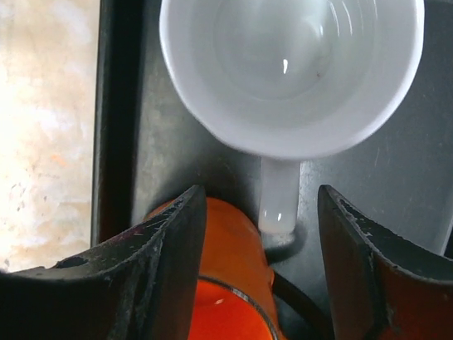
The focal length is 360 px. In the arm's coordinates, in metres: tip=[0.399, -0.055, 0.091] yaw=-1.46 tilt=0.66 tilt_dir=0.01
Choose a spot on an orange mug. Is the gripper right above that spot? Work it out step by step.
Orange mug: at (236, 315)
Spot straight below the gripper: (262, 192)
Gap right in the image: about -0.011 m
Gap up in the image: about -0.050 m
Image right, in the arm's axes = (cos(yaw), sin(yaw)) = (cos(-1.46), sin(-1.46)) = (0.111, -0.994)
Image up, in the arm's axes = (-sin(yaw), cos(yaw)) = (0.994, 0.111)
Move = gap right * image right + gap up * image up = -0.011 * (0.111, -0.994) + (-0.050) * (0.994, 0.111) = (-0.051, 0.005) m
New position = tip + move = (0.399, -0.055) + (-0.051, 0.005) = (0.348, -0.050) m
Distance to move = sqrt((-0.051)^2 + 0.005^2) = 0.051 m
Lined up (within 0.02 m)? 0.051 >= 0.02, so no
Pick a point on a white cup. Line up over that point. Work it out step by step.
White cup: at (292, 16)
Spot straight below the gripper: (262, 192)
Gap right in the image: about 0.021 m
Gap up in the image: about 0.078 m
Image right, in the arm's axes = (cos(yaw), sin(yaw)) = (cos(-1.46), sin(-1.46)) = (0.111, -0.994)
Image up, in the arm's axes = (-sin(yaw), cos(yaw)) = (0.994, 0.111)
Move = gap right * image right + gap up * image up = 0.021 * (0.111, -0.994) + 0.078 * (0.994, 0.111) = (0.080, -0.012) m
New position = tip + move = (0.399, -0.055) + (0.080, -0.012) = (0.479, -0.067) m
Distance to move = sqrt(0.080^2 + (-0.012)^2) = 0.081 m
Lined up before the move (within 0.02 m)? 0.081 >= 0.02, so no
